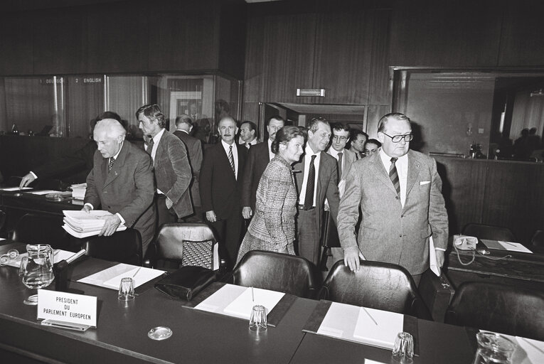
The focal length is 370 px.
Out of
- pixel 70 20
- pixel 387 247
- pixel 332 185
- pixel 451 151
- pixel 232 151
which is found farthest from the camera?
pixel 70 20

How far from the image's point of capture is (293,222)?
2822 millimetres

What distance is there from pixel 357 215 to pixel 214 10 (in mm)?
4237

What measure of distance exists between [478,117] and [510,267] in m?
3.10

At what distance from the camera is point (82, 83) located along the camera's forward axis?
21.7 ft

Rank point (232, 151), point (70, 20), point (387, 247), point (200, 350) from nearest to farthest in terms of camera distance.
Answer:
point (200, 350)
point (387, 247)
point (232, 151)
point (70, 20)

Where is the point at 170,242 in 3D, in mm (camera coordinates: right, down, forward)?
(-738, 441, 2686)

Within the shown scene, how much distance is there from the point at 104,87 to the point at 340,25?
411 centimetres

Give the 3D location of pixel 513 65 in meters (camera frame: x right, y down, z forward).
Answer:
(2.90, -1.40, 4.45)

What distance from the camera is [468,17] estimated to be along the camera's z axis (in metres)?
4.47

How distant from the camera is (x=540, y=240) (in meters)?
3.81

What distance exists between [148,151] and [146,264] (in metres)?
1.56

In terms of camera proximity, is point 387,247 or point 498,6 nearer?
point 387,247

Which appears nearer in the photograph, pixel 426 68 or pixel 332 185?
pixel 332 185

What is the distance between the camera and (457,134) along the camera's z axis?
5160mm

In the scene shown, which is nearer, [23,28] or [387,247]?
[387,247]

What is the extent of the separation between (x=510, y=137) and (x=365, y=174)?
142 inches

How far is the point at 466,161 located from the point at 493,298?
3.41 metres

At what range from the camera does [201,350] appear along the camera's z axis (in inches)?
51.5

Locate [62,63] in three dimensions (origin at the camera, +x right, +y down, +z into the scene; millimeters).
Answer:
(-3669, -2071, 6473)

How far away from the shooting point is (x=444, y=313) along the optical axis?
235 centimetres

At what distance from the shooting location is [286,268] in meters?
2.20

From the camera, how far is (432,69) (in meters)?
4.75
